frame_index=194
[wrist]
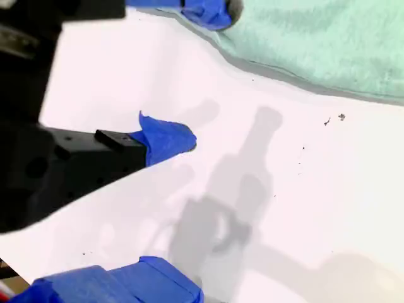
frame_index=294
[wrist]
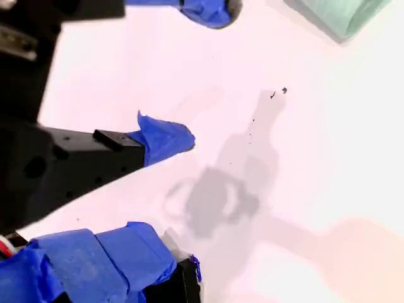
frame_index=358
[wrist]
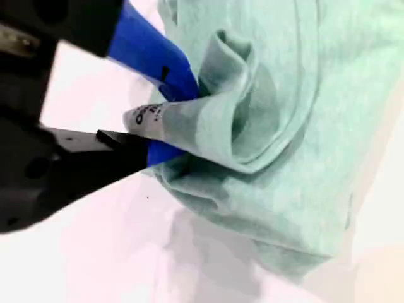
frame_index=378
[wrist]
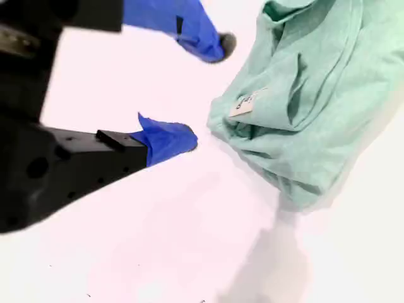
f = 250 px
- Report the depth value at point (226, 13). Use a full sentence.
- Point (226, 13) lies at roughly 259 millimetres from the camera.
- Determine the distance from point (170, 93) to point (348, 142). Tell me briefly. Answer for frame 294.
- Straight-line distance, point (170, 93) to point (348, 142): 128 millimetres.
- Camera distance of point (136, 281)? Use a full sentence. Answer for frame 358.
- From where the picture was taken, point (136, 281) is about 150 millimetres away.
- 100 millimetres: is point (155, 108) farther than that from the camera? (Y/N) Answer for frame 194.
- Y
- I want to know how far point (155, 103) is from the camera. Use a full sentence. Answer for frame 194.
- The depth of point (155, 103) is 213 millimetres.
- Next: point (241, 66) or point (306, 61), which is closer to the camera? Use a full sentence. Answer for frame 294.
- Of the two, point (241, 66) and point (306, 61), the one nearest the camera is point (306, 61).
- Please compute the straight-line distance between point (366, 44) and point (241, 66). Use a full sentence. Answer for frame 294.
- Point (366, 44) and point (241, 66) sit about 68 millimetres from each other.
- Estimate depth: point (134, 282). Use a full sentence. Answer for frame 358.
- The picture puts point (134, 282) at a depth of 151 millimetres.
